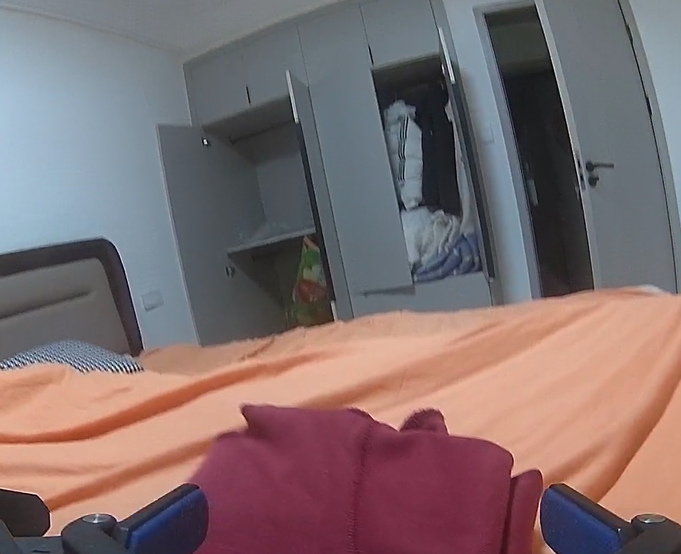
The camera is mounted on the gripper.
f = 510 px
Where along the depth axis is pixel (622, 326), counting from the camera in centimeters? Answer in JSON.
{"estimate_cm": 64}
Based on this photo, what's the distance between pixel (168, 139) and pixel (468, 178) in centimeters? Answer in JSON.
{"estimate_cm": 192}
How far into the scene is pixel (13, 347), counting from the camera in centimeters? Answer in JSON.
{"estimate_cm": 172}
Quick one: depth of pixel (40, 141) in centimeters? Answer in JSON.
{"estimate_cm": 227}
quick q: pixel (468, 178) farther from cam than pixel (212, 436)? Answer in JSON.
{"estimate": true}
Is the separation between pixel (168, 139) and the camera under 440 centimetres? Answer in JSON.
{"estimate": true}
Next, the distance between pixel (212, 436) and pixel (40, 141). [centimeters] Answer in JSON.
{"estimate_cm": 242}
